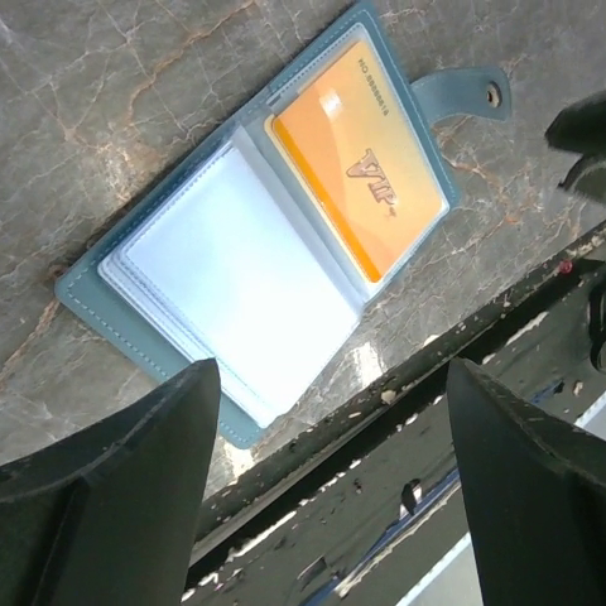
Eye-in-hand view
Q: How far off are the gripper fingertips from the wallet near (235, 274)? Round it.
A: 0.06 m
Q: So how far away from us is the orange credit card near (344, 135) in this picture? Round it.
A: 0.21 m
